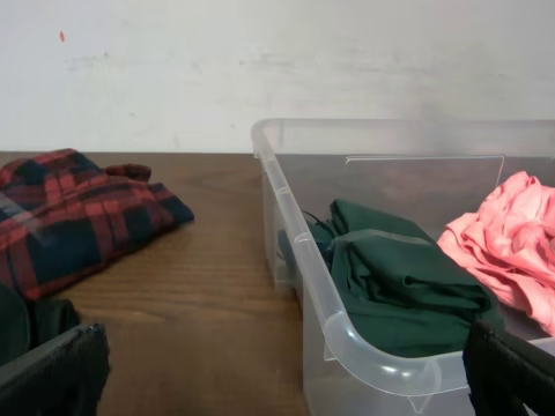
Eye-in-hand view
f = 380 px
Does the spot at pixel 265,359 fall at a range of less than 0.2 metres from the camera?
No.
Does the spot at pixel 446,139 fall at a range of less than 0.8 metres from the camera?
Yes.
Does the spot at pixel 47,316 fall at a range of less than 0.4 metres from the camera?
Yes.
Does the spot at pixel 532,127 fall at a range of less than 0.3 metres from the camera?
No.
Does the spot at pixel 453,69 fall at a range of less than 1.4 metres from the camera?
Yes.
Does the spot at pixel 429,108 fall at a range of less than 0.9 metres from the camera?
Yes.
